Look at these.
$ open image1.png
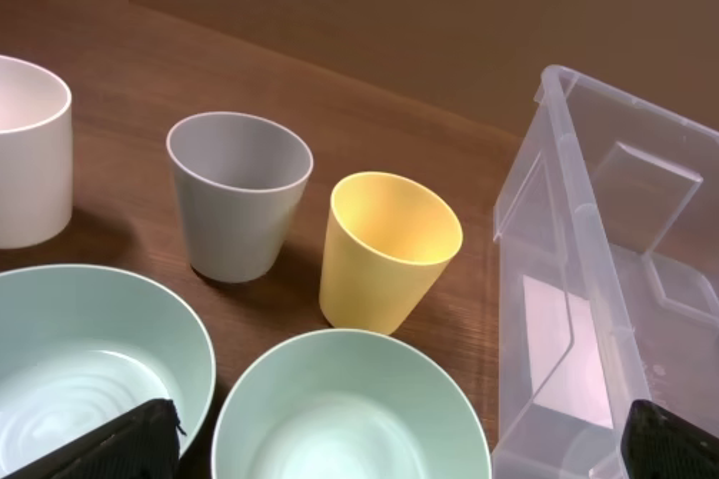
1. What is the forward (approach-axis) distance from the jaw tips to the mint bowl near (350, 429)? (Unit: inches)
4.3 inches
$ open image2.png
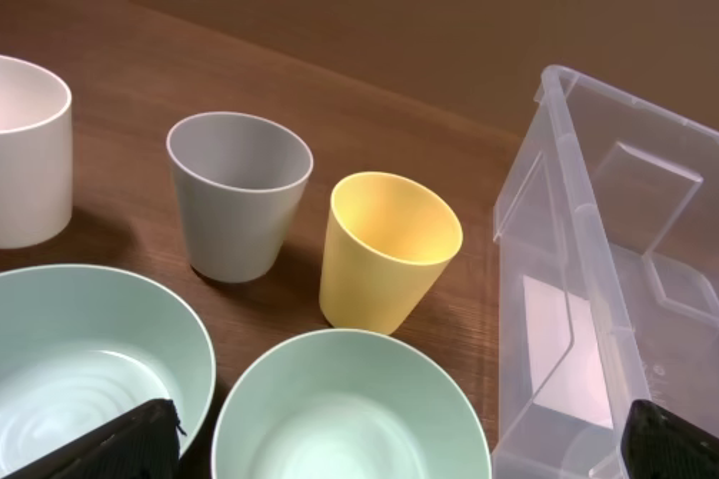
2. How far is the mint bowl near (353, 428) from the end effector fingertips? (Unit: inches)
6.5 inches
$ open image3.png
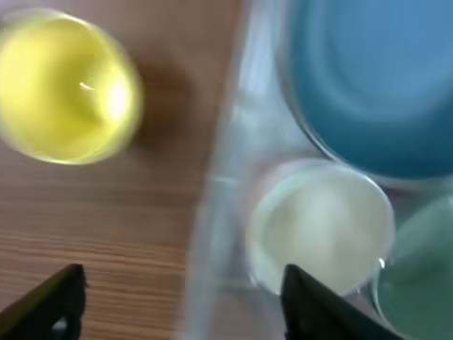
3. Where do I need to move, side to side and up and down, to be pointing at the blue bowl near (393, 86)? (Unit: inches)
Right by 6.4 inches; up by 1.0 inches
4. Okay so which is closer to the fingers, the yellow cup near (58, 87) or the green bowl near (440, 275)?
The yellow cup
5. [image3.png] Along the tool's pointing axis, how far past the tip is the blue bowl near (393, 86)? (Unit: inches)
6.8 inches
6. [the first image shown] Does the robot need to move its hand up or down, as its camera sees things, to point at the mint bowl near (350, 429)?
Down
